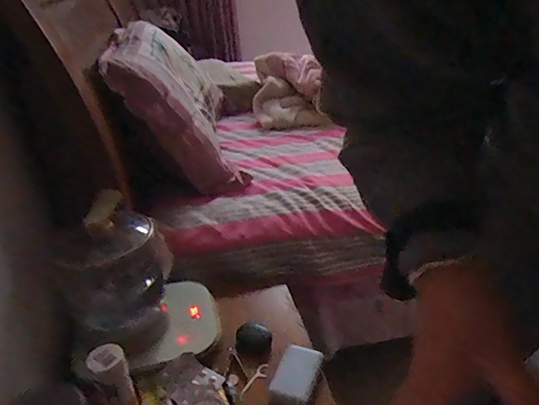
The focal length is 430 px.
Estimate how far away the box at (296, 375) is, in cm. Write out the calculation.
Endpoints: (295, 344), (295, 404)
Physical size ≈ 9.3 cm
Apparent size = 404 − 344 = 60 px
Distance from the camera = focal length × physical size / apparent size = 430 × 9.3 / 60 = 66.7 cm
